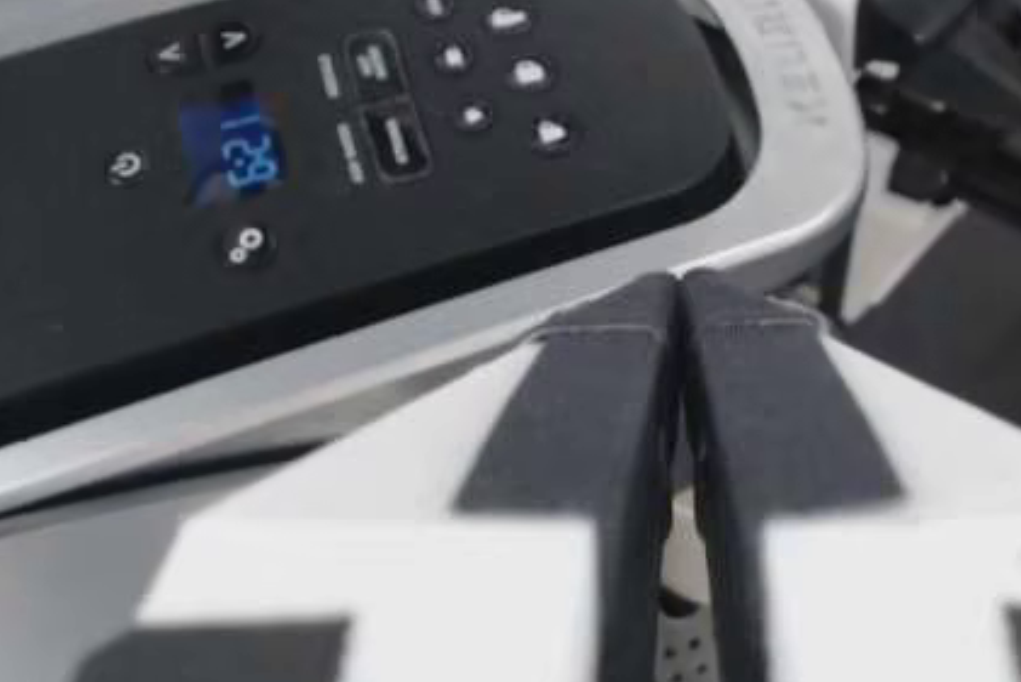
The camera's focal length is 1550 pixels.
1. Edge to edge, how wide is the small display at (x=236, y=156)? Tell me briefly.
0.7 inches
